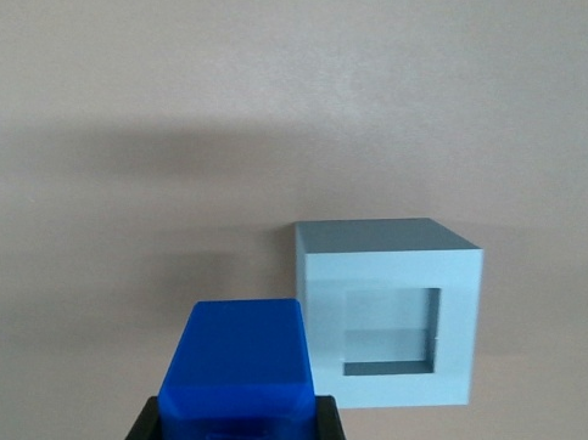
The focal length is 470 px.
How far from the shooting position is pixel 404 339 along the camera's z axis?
256 millimetres

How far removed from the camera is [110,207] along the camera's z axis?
0.990 feet

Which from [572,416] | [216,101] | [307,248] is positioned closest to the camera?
[307,248]

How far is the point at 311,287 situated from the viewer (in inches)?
9.33

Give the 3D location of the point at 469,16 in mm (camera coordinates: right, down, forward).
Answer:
(105, -122, 292)

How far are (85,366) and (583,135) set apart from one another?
1.218 feet

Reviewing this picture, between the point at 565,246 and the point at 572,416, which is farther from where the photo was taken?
the point at 572,416

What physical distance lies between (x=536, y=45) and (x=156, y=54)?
0.23 metres

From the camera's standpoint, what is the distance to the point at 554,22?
11.63 inches

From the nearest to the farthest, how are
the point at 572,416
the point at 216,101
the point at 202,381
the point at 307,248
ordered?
1. the point at 202,381
2. the point at 307,248
3. the point at 216,101
4. the point at 572,416

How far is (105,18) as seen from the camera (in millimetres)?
279

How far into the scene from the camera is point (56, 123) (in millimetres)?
289

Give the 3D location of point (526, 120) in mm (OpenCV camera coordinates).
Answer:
(147, -63, 306)

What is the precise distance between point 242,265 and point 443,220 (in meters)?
0.14

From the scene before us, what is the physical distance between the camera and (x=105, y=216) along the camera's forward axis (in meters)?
0.30

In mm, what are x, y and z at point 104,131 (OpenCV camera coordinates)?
(-119, -55, 292)

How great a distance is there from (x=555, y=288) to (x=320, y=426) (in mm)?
274

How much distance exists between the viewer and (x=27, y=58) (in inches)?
11.06

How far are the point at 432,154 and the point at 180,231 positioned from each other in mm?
171

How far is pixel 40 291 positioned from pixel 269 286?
0.514 feet

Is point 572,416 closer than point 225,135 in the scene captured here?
No

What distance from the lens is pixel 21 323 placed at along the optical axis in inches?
12.38
